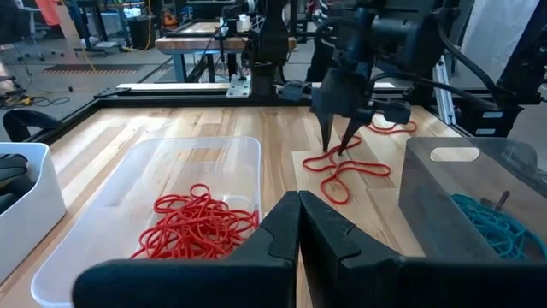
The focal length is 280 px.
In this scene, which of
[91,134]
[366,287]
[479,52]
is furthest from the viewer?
[479,52]

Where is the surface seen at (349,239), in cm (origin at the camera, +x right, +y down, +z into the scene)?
(1.8, 2.0, 6.6)

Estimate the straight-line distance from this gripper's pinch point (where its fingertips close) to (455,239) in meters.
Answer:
0.176

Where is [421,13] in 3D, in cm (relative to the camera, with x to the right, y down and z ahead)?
(14.7, -14.4, 27.6)

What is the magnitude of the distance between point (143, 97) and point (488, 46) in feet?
10.013

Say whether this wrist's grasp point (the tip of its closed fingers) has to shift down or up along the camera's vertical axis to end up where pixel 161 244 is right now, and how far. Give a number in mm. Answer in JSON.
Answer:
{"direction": "down", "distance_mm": 64}

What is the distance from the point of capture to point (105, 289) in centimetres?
3.6

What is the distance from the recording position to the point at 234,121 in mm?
556

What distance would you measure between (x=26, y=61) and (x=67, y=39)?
2.363 ft

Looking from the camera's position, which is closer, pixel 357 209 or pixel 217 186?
pixel 357 209

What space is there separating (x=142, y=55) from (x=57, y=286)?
576.3 centimetres

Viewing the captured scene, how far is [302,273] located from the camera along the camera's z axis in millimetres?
257

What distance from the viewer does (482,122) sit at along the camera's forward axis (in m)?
0.639

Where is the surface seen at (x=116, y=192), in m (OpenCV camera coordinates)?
(-0.208, 0.046, 0.359)

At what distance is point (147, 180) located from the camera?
38.3cm

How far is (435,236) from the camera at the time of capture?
9.74 inches

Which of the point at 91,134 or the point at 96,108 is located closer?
the point at 91,134

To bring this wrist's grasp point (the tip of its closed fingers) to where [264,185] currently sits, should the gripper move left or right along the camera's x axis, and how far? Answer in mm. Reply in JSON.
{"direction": "left", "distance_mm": 25}

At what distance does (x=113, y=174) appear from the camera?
15.44 inches

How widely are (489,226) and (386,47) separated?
21.1 centimetres

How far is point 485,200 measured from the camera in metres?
0.341

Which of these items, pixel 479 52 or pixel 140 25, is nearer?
pixel 479 52

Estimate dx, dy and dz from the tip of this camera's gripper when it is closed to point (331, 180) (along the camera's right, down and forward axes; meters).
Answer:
(0.067, 0.015, 0.273)

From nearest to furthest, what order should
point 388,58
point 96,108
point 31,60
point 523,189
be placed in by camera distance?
point 388,58 < point 523,189 < point 96,108 < point 31,60

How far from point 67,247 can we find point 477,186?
475 mm

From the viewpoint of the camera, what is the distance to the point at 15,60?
14.395ft

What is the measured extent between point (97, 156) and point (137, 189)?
0.129 meters
